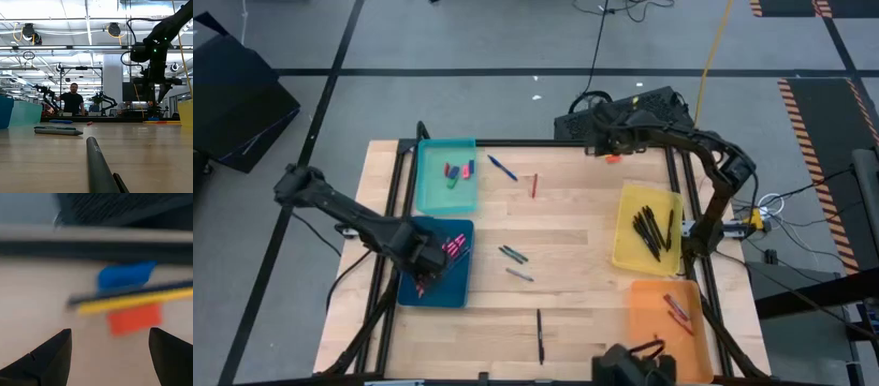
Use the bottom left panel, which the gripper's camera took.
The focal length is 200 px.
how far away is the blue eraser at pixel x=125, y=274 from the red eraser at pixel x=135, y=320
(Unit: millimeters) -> 45 mm
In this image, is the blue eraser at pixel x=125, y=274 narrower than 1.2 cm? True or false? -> False
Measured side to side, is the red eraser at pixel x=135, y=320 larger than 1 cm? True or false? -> True
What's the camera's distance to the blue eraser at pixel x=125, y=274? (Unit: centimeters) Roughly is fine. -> 17 cm
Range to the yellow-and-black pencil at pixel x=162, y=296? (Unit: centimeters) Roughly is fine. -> 18 cm
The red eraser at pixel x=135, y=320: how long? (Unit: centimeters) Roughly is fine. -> 5 cm
